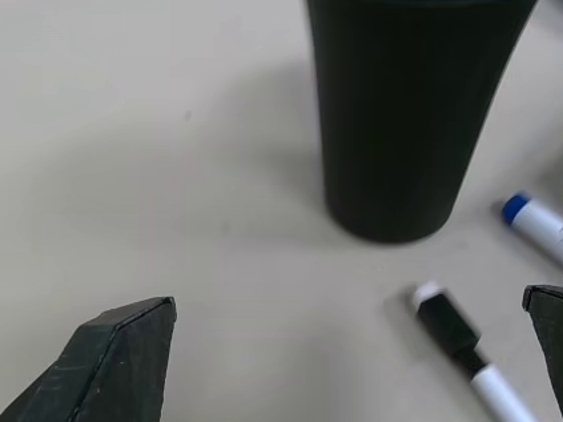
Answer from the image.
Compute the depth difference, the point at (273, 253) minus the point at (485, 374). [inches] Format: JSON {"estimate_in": 2.1}
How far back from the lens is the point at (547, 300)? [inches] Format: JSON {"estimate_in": 3.8}
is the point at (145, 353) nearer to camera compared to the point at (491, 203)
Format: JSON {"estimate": true}
